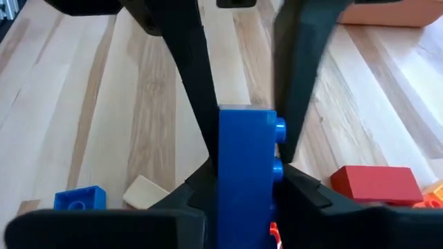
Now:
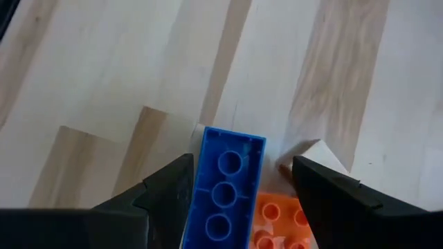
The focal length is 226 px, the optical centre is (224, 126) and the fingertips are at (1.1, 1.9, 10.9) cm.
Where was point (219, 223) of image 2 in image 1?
out of view
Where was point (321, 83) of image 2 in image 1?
[144, 143]
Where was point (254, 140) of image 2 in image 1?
[90, 189]
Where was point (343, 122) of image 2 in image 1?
[163, 160]
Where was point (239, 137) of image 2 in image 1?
[81, 191]
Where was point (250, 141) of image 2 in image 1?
[90, 190]
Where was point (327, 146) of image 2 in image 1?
[146, 179]
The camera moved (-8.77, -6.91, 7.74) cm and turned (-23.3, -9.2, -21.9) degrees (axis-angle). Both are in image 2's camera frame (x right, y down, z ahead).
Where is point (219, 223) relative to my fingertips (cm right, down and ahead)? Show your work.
In image 1: out of view, so can't triangulate
Depth ≈ 10.7 cm
Right of the camera = (x − centre x) × depth / focal length = (219 − 224) × 10.7 / 226 = -0.2 cm
Down from the camera = (y − centre y) × depth / focal length = (223 − 126) × 10.7 / 226 = 4.6 cm
Offset = (right, down, depth) − fingertips = (-0.2, 4.6, 10.7) − (1.1, 1.9, 10.9) = (-1.3, 2.7, -0.2) cm
Between the fingers? no
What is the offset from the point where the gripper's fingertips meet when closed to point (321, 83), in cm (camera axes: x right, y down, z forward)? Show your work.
In image 1: (144, 143)
Lens distortion: small
Corrected for the turn = (144, 143) rotated by (23.3, 9.2, 21.9) degrees = (195, 25)
Shift in x = 195 − 321 = -126 px
Pixels from centre = 195 − 224 = -29 px
Depth = (focal length × move right − pixels from centre × move ahead) / shift = (226 × (-8.77) − (-29) × 7.74) / (-126) = (-1982.02 − (-224.46)) / (-126) = -1757.56 / (-126) = 13.9 cm
Right of the camera = (x − centre x) × depth / focal length = (321 − 224) × 13.9 / 226 = 6.0 cm
Down from the camera = (y − centre y) × depth / focal length = (83 − 126) × 13.9 / 226 = -2.6 cm
Offset = (right, down, depth) − fingertips = (6.0, -2.6, 13.9) − (1.1, 1.9, 10.9) = (4.9, -4.5, 3.0) cm
Between the fingers? no
